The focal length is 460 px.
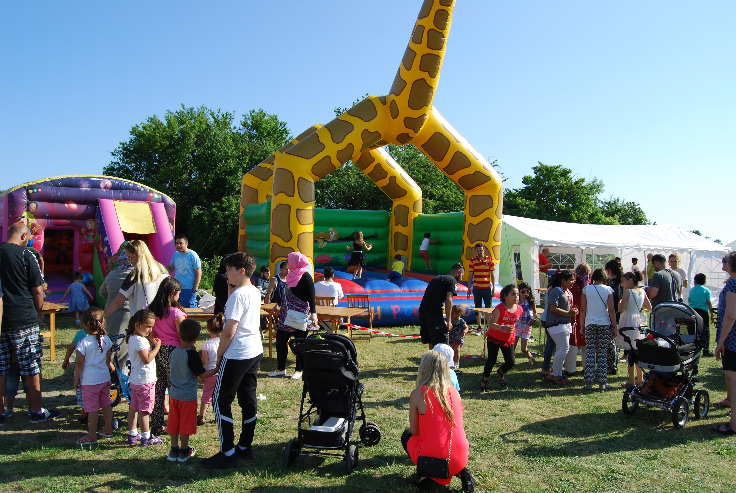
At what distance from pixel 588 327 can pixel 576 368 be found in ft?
4.07

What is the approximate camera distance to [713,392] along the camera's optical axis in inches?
212

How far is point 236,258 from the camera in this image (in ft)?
10.5

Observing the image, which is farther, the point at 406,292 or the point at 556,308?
the point at 406,292

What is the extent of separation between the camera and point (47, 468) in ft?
10.2

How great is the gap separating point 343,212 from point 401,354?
6275 millimetres

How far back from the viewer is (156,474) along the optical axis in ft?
10.1

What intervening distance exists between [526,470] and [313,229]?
7755 millimetres

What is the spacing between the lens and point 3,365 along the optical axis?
3859mm

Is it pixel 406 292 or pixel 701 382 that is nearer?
pixel 701 382

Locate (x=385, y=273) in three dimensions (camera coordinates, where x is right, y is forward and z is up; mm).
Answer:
(428, 11531, -665)

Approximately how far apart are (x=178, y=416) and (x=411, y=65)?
732cm

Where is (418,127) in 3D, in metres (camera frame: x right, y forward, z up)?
(0.98, 9.02, 2.32)

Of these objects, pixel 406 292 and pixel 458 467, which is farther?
pixel 406 292

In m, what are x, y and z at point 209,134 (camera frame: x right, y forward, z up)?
(-8.58, 25.16, 6.07)

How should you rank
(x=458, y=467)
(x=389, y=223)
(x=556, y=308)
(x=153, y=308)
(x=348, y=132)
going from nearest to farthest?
(x=458, y=467) → (x=153, y=308) → (x=556, y=308) → (x=348, y=132) → (x=389, y=223)

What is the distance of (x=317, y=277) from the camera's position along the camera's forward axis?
9680 millimetres

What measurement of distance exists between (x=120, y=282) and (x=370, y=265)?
354 inches

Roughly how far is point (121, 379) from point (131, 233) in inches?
247

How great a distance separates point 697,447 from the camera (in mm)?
3766

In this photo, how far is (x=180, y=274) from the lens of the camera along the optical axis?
573 cm

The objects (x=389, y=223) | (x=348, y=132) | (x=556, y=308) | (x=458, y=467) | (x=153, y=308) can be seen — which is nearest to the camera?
(x=458, y=467)

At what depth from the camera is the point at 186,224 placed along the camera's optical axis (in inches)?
930
